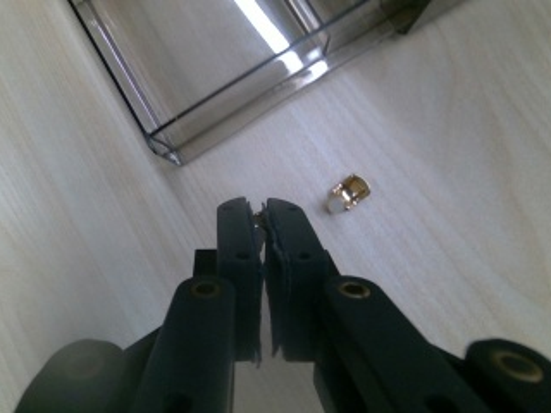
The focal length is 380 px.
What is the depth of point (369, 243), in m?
0.14
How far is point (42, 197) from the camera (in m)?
0.15
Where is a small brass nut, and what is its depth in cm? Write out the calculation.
Pixel: (352, 191)
Opposite edges: (328, 209), (364, 180)
Apparent size = √((364 − 328)² + (209 − 180)²) = 46 px
True size ≈ 1.6 cm
Distance = focal length × true size / apparent size = 380 × 1.6 / 46 = 13.2 cm
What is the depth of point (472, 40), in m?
0.13
